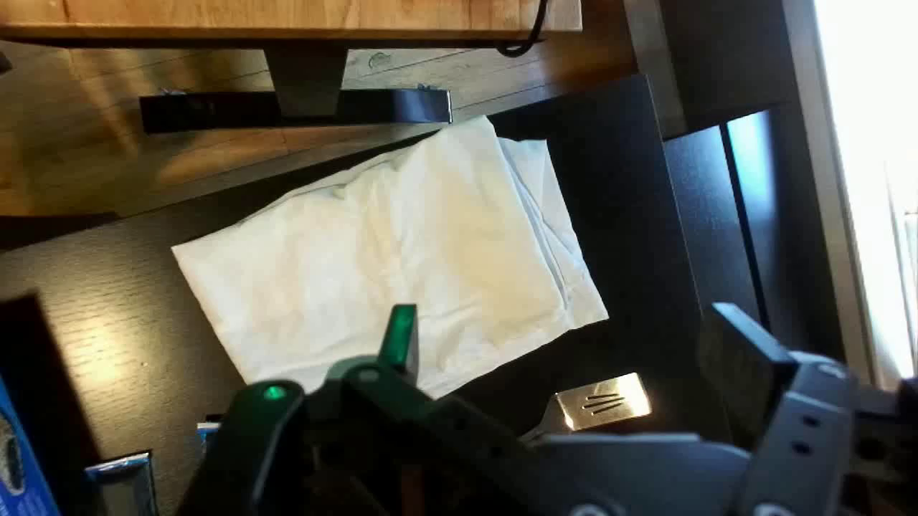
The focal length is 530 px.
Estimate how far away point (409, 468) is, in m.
0.10
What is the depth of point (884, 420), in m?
0.11
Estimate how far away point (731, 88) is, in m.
1.17
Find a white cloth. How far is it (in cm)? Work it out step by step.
Position in the image: (432, 228)
Edges: (227, 350), (566, 211)
Size in pixels = sqrt((566 - 227)**2 + (350 - 211)**2) = 366 px
Physical size ~ 37.8 cm
Distance from the camera = focal length * physical size / size in pixels = 530 * 37.8 / 366 = 54.7 cm
